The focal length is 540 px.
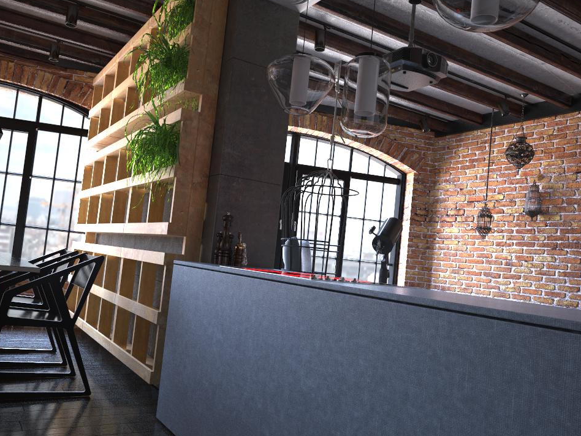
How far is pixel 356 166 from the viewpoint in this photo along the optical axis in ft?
146

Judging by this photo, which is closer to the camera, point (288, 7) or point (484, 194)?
point (288, 7)

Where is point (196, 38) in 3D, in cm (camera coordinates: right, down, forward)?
(-54, -103, 316)

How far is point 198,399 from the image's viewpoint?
7.93 feet

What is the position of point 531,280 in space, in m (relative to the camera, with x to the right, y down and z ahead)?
(2.37, 0.62, 5.30)

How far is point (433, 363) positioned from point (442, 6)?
1.20 metres

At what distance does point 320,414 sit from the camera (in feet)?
5.40

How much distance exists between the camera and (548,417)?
1.03m

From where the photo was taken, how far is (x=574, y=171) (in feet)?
16.6

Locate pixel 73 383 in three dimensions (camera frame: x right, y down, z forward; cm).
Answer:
(-136, 104, 341)

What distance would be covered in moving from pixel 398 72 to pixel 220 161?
1.33m

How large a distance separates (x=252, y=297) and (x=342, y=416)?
68cm

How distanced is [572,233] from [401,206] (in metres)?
2.15

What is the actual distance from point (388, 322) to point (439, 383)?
225mm

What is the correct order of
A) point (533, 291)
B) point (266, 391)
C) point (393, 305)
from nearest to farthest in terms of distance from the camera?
point (393, 305) → point (266, 391) → point (533, 291)

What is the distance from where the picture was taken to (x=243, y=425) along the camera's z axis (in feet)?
6.71

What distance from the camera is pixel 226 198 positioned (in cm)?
307

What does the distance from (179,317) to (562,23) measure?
325 centimetres

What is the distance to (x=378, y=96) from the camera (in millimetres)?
2220

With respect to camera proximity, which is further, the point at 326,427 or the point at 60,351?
the point at 60,351

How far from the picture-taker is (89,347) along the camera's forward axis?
4.62m

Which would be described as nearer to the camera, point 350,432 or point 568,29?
point 350,432

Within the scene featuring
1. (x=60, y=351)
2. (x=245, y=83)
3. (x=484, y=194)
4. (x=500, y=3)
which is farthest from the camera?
(x=484, y=194)
